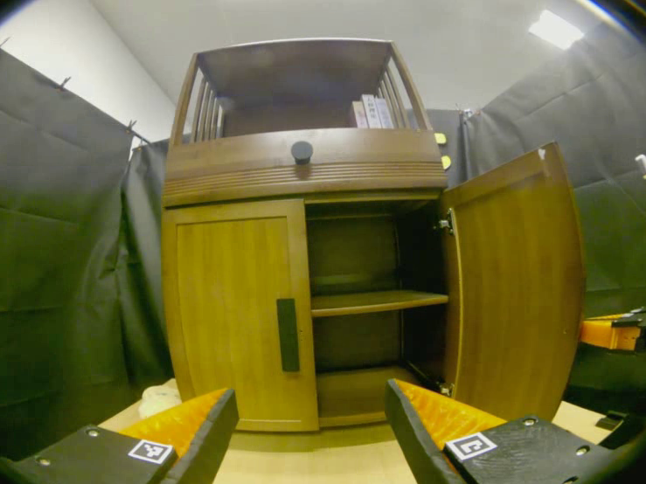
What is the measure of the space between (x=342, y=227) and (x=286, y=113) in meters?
0.585

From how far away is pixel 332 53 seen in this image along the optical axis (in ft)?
2.426

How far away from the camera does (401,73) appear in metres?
0.643

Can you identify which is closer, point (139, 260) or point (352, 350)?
point (352, 350)

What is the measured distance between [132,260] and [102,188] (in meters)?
0.507

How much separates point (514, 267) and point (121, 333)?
1.605 meters

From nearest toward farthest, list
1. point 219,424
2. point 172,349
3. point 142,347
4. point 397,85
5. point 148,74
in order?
point 219,424 → point 172,349 → point 397,85 → point 142,347 → point 148,74

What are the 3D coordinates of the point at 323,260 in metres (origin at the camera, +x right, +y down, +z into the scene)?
(0.003, 0.068, 0.893)

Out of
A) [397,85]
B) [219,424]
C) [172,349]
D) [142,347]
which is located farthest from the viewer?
[142,347]

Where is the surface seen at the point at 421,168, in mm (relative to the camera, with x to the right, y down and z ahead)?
(215, -180, 560)

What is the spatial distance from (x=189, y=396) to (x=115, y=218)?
1.290 meters

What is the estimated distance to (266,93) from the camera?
37.05 inches

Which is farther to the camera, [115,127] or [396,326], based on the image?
[115,127]

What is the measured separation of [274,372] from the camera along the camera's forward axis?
1.635ft

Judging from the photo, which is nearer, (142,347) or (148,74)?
(142,347)

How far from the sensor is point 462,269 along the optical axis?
0.484 metres

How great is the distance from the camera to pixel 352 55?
74.4 cm

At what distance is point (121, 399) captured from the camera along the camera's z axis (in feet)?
3.027

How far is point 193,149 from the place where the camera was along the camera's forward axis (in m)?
0.561

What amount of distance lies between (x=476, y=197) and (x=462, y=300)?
0.718ft

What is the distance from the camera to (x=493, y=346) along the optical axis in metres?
0.369

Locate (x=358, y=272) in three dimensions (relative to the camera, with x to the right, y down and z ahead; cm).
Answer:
(11.7, 11.0, 89.6)

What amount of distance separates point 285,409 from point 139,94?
2.833 m
